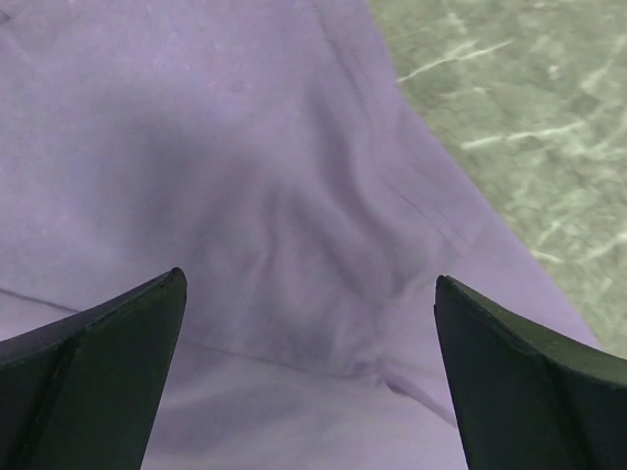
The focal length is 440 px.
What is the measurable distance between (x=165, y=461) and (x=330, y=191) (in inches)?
6.10

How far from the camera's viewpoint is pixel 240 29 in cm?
17.3

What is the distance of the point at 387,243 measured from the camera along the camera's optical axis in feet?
0.725

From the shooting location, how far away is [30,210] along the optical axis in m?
0.167

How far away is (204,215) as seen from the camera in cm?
18.8

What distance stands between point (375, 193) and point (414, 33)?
2.96 inches

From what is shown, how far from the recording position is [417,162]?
21.4 cm

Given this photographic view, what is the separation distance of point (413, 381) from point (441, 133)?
0.141 m

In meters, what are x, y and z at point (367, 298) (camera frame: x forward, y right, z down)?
(0.226, 0.028, 0.033)

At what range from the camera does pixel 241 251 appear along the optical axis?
198 millimetres

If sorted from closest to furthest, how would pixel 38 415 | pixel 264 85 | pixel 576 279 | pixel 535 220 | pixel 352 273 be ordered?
pixel 38 415 < pixel 264 85 < pixel 352 273 < pixel 535 220 < pixel 576 279

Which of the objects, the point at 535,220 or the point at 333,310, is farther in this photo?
the point at 535,220

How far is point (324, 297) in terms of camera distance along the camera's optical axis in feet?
0.714

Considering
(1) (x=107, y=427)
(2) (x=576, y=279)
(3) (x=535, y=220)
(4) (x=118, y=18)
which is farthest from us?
(2) (x=576, y=279)

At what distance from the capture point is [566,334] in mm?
283

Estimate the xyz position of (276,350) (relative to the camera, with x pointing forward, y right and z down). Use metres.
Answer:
(0.217, -0.018, 0.058)

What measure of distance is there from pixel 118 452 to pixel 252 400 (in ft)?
0.398

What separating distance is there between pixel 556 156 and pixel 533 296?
0.086 metres

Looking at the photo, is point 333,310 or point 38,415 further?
point 333,310

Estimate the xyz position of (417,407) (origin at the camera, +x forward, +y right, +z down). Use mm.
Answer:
(257, 62, 103)

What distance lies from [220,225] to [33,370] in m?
0.120

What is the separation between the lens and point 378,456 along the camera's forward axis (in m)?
0.258

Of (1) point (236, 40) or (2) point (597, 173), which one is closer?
(1) point (236, 40)
